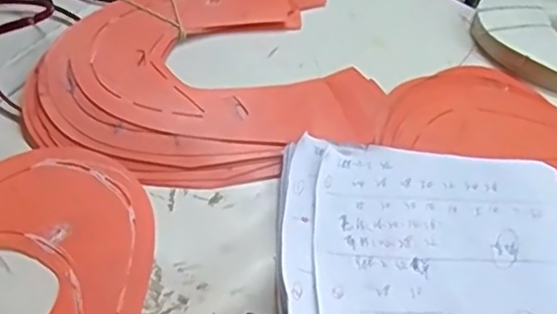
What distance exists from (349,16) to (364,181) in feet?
0.56

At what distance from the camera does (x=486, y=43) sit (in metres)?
0.56

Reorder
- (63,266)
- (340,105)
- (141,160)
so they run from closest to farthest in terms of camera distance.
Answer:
(63,266) → (141,160) → (340,105)

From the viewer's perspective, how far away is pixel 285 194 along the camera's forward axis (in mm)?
463

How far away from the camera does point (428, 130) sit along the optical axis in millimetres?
512

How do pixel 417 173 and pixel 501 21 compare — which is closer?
pixel 417 173

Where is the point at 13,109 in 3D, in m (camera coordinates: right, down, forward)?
(-0.203, -0.036, 0.492)

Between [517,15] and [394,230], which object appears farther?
[517,15]

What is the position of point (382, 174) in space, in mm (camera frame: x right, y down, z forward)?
(74, 13, 483)

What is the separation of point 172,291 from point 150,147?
109 mm

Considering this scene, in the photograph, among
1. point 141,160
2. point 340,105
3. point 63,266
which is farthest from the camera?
point 340,105

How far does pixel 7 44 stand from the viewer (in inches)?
19.81

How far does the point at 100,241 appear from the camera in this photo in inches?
17.28

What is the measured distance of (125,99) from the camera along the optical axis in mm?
490

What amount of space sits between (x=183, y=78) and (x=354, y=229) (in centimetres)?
17.8

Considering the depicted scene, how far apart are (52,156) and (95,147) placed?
3.1 centimetres

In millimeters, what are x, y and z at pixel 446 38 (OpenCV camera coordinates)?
(142, -101, 571)

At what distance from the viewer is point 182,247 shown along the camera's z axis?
0.44 m

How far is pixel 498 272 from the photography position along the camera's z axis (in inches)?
17.78

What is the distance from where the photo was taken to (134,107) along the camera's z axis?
48.8 centimetres

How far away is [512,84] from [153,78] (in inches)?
11.42

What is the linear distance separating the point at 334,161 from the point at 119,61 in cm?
18.2
